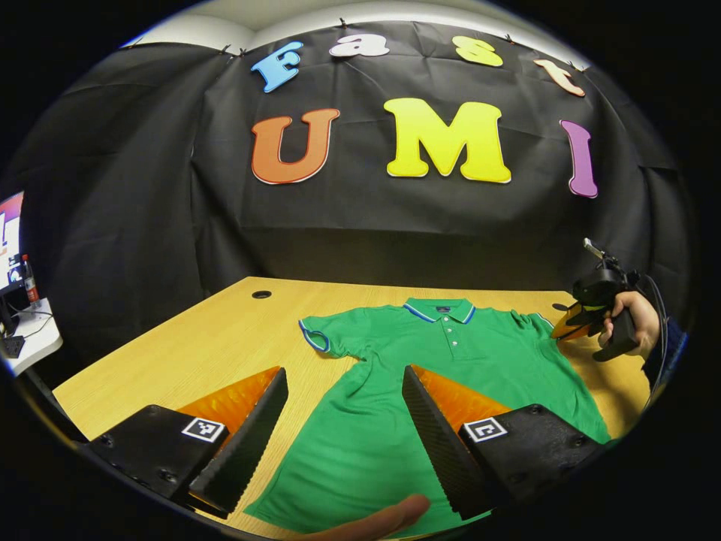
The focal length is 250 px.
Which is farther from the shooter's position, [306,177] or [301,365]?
[306,177]

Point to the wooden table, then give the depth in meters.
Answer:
(210,346), 0.345 meters

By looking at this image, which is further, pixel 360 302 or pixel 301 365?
pixel 360 302

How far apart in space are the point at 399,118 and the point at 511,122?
33.6 centimetres

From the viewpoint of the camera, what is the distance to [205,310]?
1.542ft

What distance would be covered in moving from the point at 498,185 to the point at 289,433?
71.4cm

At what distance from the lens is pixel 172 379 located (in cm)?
24.4

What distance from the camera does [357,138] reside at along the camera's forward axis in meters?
0.585

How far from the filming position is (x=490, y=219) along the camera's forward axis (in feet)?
1.786

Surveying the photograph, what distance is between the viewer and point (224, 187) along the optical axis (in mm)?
654

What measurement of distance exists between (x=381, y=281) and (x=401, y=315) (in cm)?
20.9

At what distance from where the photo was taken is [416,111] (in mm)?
522

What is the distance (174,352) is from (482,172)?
2.689 ft

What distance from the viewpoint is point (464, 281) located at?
615mm

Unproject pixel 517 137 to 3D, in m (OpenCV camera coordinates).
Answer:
(0.448, -0.433, 0.470)

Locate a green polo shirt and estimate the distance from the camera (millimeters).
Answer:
[400, 346], 354 millimeters

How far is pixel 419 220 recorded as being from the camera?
1.912 feet

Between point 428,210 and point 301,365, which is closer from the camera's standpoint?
point 301,365

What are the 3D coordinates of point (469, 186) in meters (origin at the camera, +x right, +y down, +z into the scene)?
(0.280, -0.245, 0.539)
